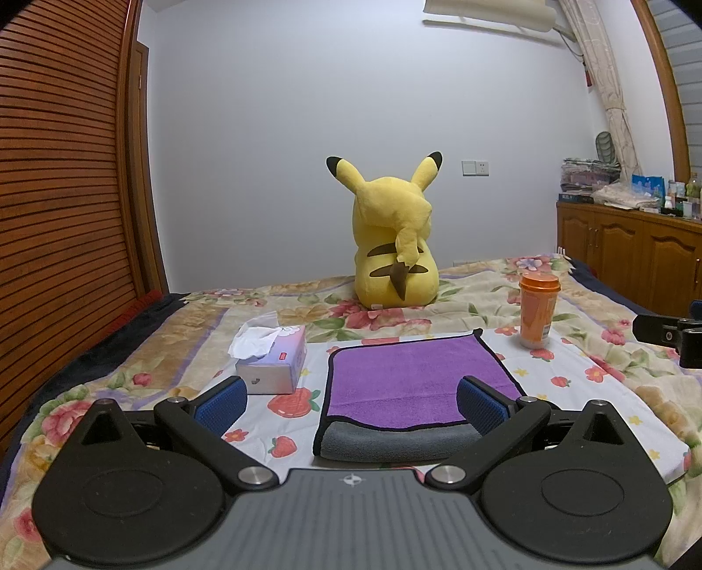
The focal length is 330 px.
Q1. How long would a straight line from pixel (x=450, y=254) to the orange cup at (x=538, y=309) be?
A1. About 56.8 in.

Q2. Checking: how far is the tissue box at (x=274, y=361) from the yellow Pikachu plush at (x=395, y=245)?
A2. Somewhere around 19.7 in.

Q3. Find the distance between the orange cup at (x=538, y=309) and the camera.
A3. That's 21.1 in.

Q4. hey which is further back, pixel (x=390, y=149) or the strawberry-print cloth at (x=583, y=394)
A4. Pixel (x=390, y=149) is farther.

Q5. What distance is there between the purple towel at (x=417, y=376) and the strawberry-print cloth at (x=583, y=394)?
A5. Roughly 11.0 in in a straight line.

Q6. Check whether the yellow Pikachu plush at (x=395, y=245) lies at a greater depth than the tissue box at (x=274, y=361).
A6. Yes.

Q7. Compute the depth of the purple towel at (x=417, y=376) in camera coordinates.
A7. 20.4 in from the camera.

